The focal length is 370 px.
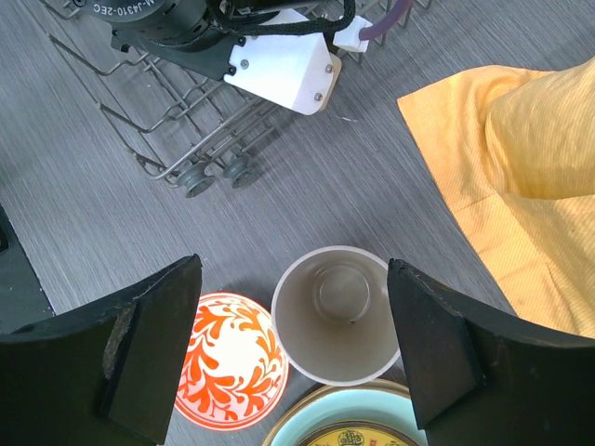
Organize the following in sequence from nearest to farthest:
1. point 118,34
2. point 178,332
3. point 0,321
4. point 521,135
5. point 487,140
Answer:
point 178,332, point 118,34, point 521,135, point 487,140, point 0,321

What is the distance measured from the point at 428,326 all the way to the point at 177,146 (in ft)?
1.147

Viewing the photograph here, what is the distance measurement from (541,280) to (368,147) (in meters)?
0.196

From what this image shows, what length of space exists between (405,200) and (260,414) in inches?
9.15

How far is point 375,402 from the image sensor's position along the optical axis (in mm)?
311

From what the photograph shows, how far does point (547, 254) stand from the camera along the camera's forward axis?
308mm

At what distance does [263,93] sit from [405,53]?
20.4cm

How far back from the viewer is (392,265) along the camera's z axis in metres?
0.142

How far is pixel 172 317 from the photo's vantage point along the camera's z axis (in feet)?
0.382

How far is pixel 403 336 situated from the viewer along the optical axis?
0.126 metres

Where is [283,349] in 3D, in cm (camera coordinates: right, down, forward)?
(-1.0, 8.0, 22.9)

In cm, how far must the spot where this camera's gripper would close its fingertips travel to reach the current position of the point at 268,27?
13.8

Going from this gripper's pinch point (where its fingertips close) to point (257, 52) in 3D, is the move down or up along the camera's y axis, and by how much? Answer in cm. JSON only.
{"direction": "up", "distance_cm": 12.6}

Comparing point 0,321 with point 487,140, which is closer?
point 487,140

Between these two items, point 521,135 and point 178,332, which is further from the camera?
point 521,135

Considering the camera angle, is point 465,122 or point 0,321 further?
point 0,321

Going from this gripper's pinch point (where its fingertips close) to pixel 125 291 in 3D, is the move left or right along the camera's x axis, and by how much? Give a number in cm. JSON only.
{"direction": "left", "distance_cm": 4.6}

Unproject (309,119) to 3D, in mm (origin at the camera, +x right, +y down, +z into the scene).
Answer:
(11, -106, 374)

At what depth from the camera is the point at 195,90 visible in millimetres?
392

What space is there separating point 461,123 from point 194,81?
0.278m

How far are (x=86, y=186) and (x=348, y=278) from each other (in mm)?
300

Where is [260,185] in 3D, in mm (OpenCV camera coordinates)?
(-39, -38, 374)

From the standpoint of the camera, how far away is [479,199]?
1.084 ft

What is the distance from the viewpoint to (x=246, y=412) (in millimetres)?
309

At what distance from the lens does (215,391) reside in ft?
1.088

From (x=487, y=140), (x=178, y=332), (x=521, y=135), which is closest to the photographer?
(x=178, y=332)

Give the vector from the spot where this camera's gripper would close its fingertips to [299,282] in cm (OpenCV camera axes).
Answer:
(0.3, 2.7, 12.0)
